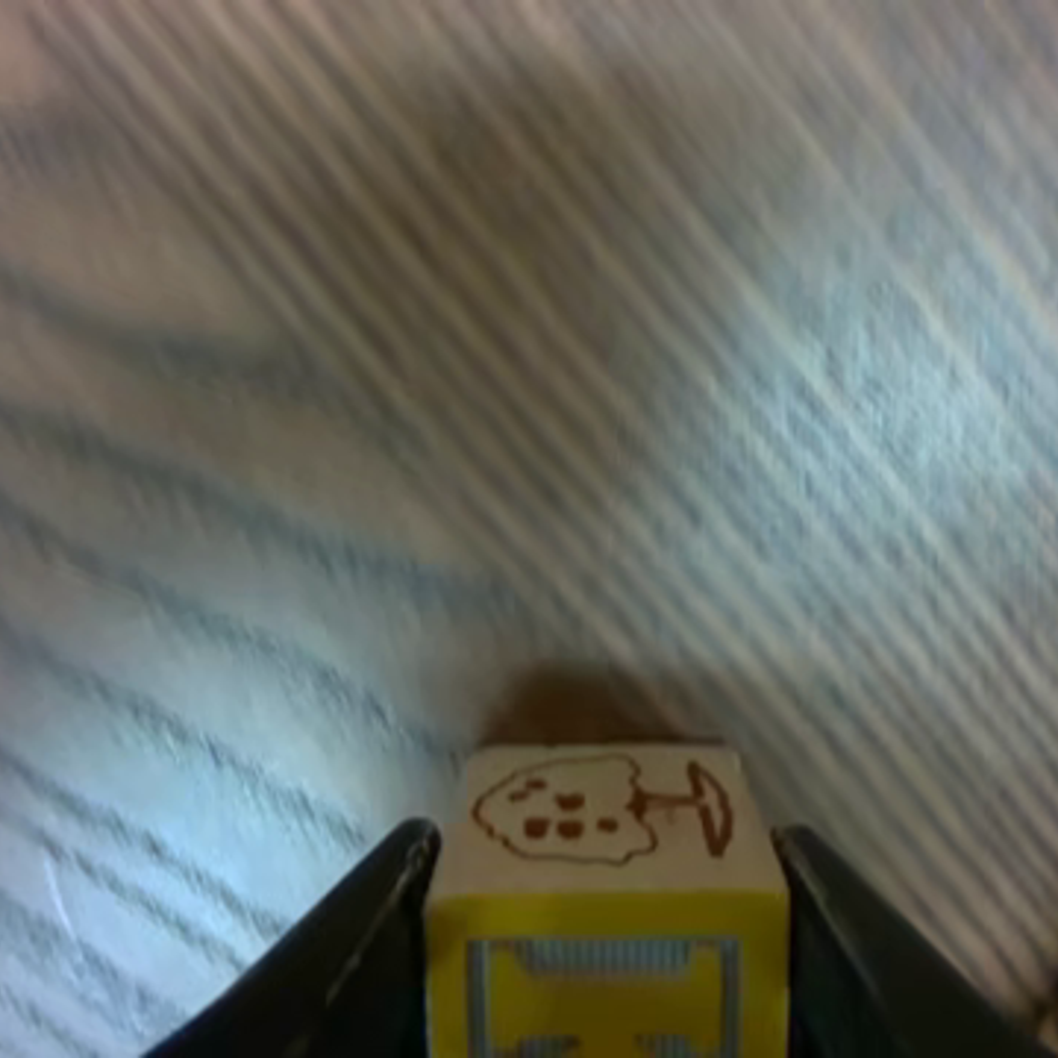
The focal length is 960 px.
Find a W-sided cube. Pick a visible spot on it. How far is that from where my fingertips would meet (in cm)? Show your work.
Where the fingertips would meet: at (597, 874), depth ≈ 9.5 cm
W-sided cube: at (603, 900), depth ≈ 7.8 cm
Forward = object depth − fingertip depth = 7.8 − 9.5 = -1.7 cm
Right of the fingertips ≈ 0.1 cm
Down from the fingertips ≈ -0.4 cm
Straight-line distance = √(forward² + right² + down²) = √((-1.7)² + 0.1² + (-0.4)²) = 1.7 cm
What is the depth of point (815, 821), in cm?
10.8
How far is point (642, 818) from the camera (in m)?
0.089
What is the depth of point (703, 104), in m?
0.096
